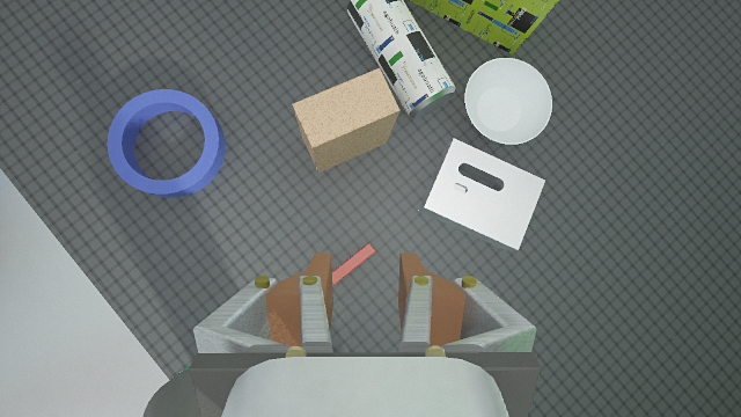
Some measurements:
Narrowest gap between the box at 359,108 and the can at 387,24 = 2.5 cm
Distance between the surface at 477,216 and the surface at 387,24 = 20.2 cm
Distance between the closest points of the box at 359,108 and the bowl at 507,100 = 8.1 cm
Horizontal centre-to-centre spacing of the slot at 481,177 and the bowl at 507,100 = 8.3 cm
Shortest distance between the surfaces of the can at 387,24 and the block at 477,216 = 3.8 cm
